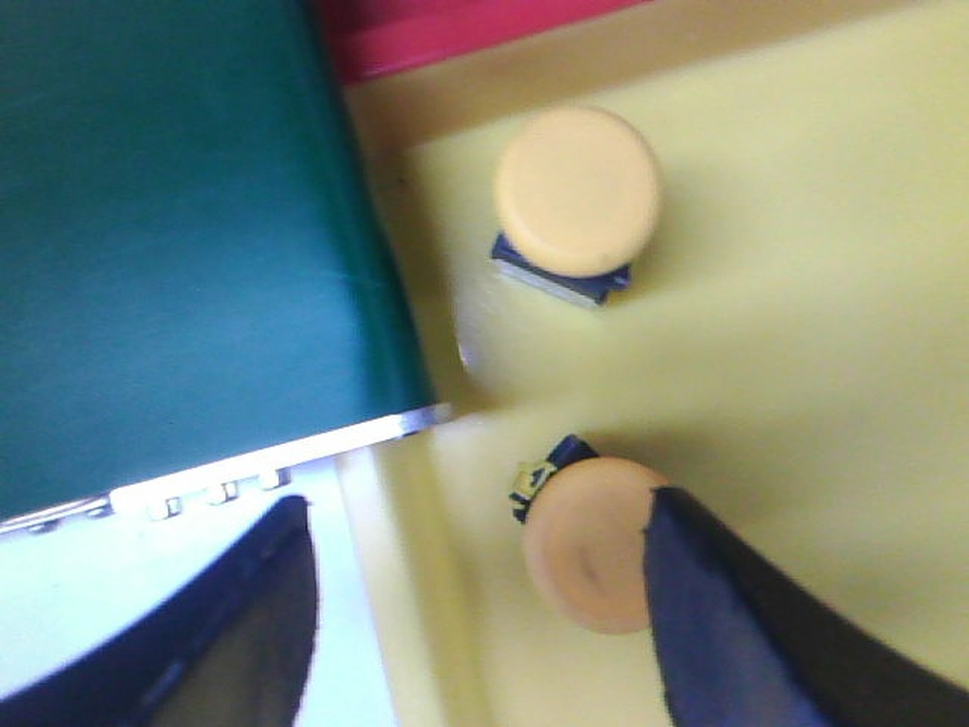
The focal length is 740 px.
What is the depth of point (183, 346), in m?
0.178
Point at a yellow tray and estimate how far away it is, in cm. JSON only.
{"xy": [778, 364], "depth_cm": 24.1}
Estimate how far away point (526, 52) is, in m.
0.224
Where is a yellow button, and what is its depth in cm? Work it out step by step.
Position in the image: (577, 177)
Edge pixels: (577, 108), (577, 276)
Size in pixels = 276 − 108 = 168 px
Actual size ≈ 3.8 cm
Depth = focal length × actual size / size in pixels = 740 × 3.8 / 168 = 16.7 cm
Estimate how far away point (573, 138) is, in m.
0.170
